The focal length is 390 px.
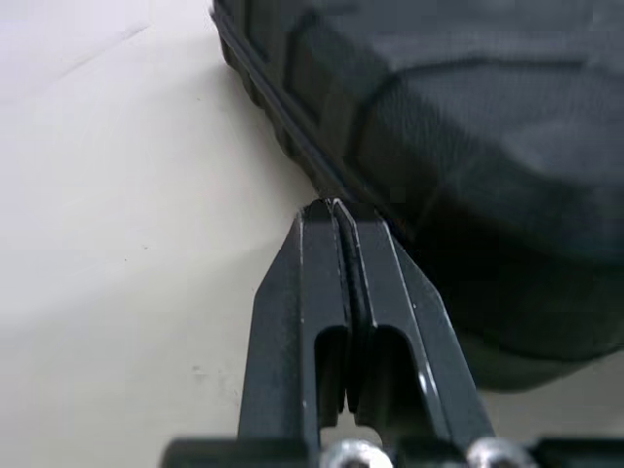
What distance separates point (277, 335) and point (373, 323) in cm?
1.4

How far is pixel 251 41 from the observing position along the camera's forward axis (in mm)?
166

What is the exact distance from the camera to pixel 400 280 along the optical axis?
6.3 cm

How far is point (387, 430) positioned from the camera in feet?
0.208

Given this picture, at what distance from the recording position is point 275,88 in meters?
0.149

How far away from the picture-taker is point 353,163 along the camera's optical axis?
0.101 m

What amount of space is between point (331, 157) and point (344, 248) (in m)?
0.049

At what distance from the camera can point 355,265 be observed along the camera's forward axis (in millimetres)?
66

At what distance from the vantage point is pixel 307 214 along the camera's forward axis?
0.077m

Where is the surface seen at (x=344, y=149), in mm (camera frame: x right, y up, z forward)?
(9, 23, 104)

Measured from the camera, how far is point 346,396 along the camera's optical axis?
66mm

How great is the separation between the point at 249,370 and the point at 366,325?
0.060 feet

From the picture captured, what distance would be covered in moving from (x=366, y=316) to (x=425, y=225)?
0.028 m

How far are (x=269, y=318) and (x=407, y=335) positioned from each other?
2.1 centimetres

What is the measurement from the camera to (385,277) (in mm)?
63

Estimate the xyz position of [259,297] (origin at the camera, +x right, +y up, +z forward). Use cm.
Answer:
(-0.8, -1.0, 6.2)

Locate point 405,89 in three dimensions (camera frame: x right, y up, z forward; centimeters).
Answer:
(2.1, 3.3, 8.6)

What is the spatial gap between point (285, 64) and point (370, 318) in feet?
0.356
